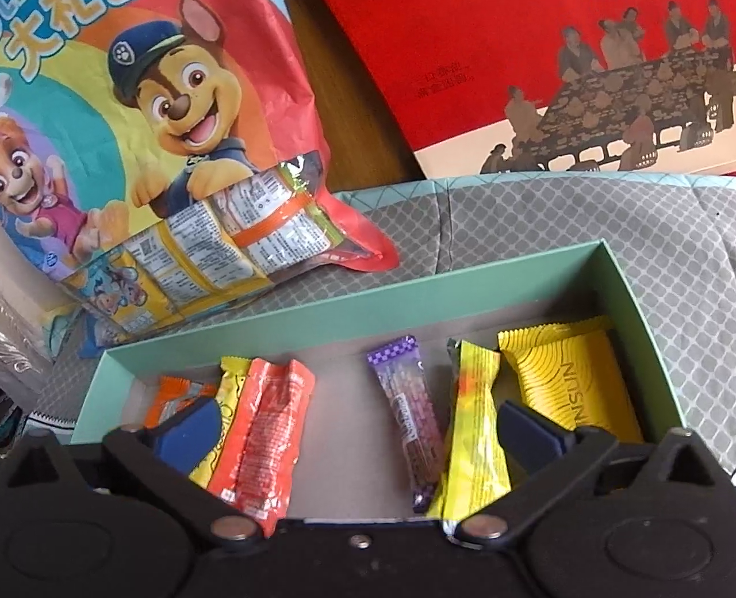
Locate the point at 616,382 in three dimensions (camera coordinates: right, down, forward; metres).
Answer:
(0.130, 0.044, 0.195)

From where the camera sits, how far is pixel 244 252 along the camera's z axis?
0.334 meters

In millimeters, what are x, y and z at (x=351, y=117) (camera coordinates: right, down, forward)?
(-14, -152, 336)

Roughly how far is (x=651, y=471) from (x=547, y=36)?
302 mm

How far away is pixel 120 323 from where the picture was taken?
0.377 m

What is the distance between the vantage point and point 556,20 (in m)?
0.238

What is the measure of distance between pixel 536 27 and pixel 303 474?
1.125 feet

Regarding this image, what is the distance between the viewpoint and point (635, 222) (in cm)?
27.4

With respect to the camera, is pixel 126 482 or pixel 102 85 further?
pixel 102 85

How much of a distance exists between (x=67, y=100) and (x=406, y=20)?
0.903ft

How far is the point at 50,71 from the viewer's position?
9.33 inches

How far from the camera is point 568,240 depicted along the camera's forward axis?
0.295 metres

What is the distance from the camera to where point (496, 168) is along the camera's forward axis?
0.346m

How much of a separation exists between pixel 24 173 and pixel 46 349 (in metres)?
0.342

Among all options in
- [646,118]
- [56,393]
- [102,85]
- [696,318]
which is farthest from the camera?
[56,393]

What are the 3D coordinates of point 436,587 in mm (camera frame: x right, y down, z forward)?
(9, 36, 45)

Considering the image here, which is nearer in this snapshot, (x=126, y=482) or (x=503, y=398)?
(x=126, y=482)

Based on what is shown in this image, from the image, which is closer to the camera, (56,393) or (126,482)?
(126,482)

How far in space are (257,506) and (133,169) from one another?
27.1 centimetres

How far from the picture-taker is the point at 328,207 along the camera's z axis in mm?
340

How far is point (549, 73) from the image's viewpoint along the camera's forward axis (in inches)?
10.73

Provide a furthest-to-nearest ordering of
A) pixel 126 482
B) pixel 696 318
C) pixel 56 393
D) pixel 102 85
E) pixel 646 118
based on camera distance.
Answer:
pixel 56 393, pixel 646 118, pixel 102 85, pixel 696 318, pixel 126 482

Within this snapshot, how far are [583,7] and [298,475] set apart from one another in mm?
375
